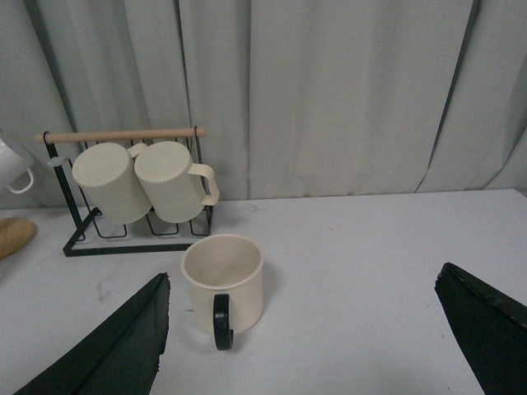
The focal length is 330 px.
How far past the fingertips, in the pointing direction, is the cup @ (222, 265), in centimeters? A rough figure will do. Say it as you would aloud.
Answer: twenty-six centimetres
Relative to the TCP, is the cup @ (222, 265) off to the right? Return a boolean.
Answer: false
